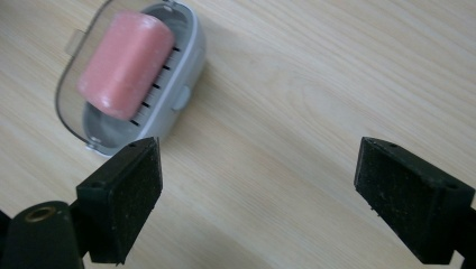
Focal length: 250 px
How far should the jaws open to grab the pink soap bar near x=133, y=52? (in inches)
Approx. 1.9 in.
